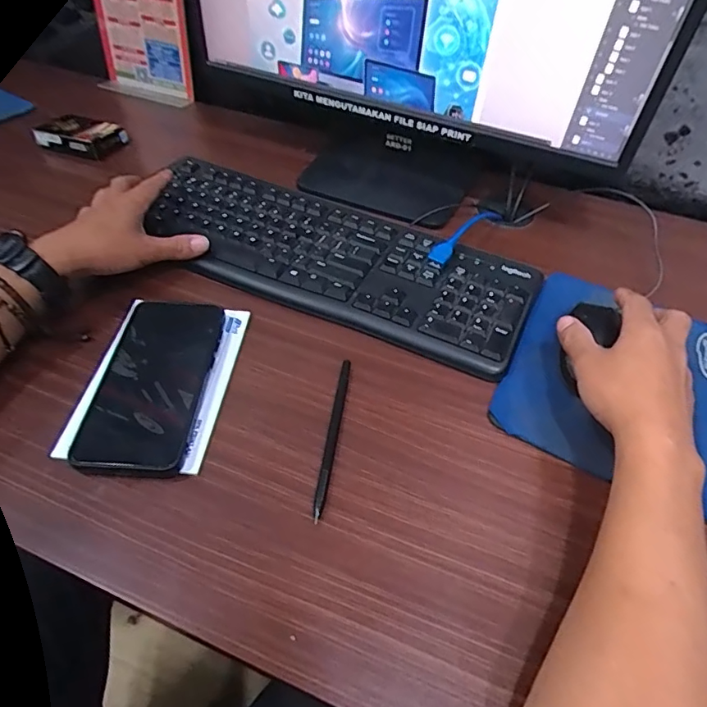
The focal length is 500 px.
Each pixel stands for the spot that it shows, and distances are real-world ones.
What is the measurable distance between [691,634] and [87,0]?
1043 millimetres

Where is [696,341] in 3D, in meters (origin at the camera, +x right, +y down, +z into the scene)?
(0.316, -0.011, 0.463)

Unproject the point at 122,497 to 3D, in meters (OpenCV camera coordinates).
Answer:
(-0.162, 0.101, 0.353)

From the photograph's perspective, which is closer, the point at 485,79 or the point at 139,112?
the point at 485,79

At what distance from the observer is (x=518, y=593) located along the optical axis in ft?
1.043

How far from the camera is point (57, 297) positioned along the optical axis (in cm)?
42.9

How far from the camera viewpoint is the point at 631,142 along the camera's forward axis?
1.578 ft

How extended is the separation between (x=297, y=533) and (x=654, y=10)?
0.494 m

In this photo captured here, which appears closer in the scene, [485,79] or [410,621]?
[410,621]

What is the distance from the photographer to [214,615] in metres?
0.303

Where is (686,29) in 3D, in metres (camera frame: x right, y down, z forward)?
(0.274, -0.266, 0.414)

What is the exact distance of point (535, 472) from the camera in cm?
37.2

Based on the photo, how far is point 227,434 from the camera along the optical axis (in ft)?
1.269

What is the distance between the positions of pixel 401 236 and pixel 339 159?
196 mm

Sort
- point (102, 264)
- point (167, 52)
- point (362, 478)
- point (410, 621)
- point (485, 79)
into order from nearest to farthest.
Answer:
point (410, 621), point (362, 478), point (102, 264), point (485, 79), point (167, 52)

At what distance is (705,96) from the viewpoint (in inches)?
21.38

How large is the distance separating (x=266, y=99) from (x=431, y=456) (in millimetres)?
535

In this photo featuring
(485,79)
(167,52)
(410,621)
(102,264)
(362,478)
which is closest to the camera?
(410,621)

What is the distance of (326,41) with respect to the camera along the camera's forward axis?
557 mm

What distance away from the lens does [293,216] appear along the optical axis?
0.540 meters

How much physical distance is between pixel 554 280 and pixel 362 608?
1.163ft

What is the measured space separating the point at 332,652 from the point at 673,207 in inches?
25.56
